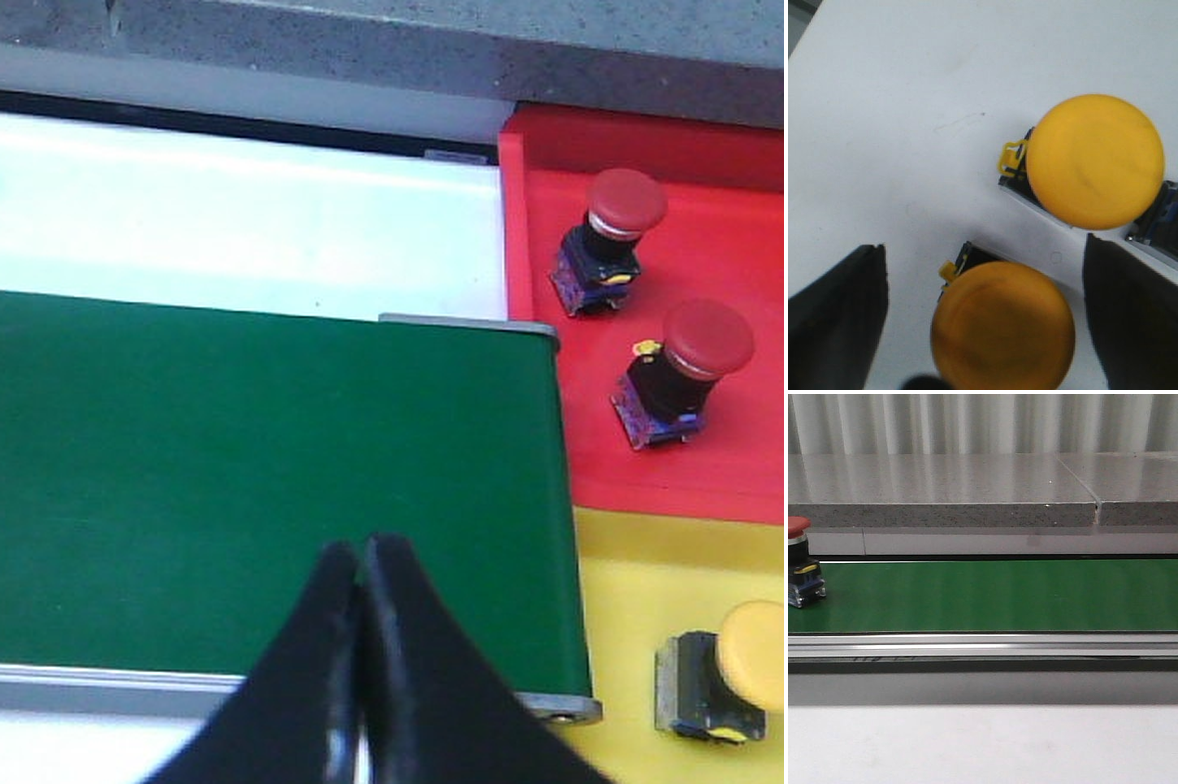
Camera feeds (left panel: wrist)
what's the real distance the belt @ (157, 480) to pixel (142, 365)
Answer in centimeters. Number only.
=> 5.1
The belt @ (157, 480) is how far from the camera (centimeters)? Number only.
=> 31.0
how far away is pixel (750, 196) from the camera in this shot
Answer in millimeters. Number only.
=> 518
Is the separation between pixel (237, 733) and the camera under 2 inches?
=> no
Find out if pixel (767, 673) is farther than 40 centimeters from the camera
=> no
